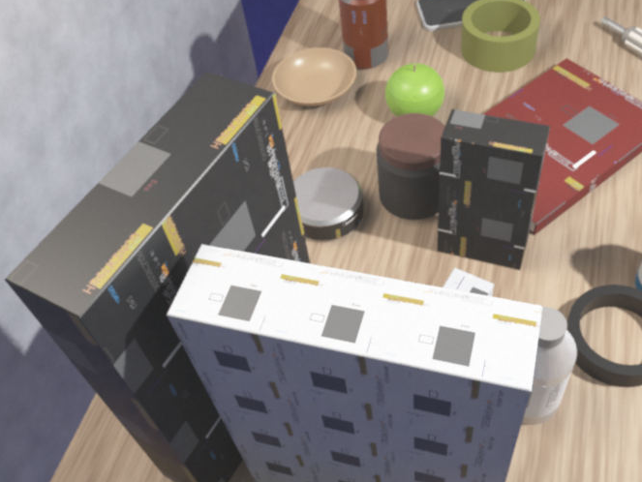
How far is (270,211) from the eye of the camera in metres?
0.523

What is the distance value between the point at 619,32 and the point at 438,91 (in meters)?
0.284

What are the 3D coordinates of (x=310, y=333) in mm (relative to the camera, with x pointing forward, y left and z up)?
(385, 6, -50)

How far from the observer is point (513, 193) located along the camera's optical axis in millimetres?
648

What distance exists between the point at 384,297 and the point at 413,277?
1.164 feet

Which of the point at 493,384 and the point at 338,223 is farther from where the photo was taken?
the point at 338,223

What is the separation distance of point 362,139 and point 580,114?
260 mm

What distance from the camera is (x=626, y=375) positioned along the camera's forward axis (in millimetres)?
626

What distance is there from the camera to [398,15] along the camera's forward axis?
1020 millimetres

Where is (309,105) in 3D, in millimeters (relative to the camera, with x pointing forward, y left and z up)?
(906, 15, 172)

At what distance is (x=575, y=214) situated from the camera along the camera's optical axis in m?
0.770

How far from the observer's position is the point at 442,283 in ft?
2.412

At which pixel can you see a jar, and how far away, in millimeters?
(363, 15), 883 millimeters

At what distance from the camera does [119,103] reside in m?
1.085

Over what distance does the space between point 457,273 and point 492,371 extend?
334 mm

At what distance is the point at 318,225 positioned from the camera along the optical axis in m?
0.760

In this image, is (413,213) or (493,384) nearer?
(493,384)

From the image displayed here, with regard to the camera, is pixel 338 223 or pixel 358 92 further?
pixel 358 92
